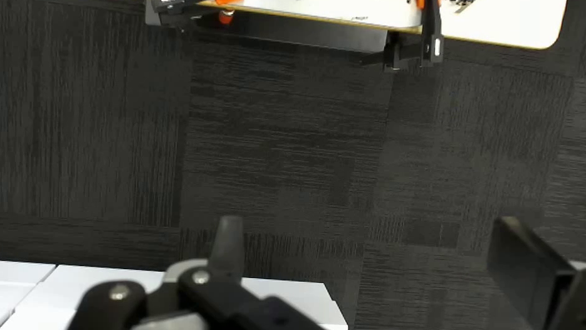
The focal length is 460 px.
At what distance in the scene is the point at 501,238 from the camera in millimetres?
154

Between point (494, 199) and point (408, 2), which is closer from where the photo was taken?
point (408, 2)

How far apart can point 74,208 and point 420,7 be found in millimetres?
1231

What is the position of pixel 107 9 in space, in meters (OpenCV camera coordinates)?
(-0.534, -0.445, 1.334)

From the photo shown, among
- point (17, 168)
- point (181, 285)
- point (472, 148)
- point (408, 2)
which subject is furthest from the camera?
point (472, 148)

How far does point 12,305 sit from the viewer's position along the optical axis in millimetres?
1042

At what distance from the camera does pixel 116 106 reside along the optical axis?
4.529 feet

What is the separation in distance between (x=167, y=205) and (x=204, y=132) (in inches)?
10.29

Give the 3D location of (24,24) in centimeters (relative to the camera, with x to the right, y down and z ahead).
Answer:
(-76.3, -39.7, 130.9)

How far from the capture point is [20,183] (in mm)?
1375

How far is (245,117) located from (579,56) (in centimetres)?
111.6

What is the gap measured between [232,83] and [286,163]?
30.3 cm

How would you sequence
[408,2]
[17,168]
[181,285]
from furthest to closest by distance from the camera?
1. [17,168]
2. [408,2]
3. [181,285]

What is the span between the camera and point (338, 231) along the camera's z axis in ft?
5.057

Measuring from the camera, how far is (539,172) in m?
1.613

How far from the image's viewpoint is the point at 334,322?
3.796ft

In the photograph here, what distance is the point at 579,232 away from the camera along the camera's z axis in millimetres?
1670

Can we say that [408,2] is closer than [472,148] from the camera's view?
Yes

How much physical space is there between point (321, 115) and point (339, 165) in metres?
0.174

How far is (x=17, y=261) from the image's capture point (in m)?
1.410

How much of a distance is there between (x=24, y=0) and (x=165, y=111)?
1.588 ft

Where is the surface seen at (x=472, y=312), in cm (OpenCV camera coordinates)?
(64.9, 53.2, 165.4)
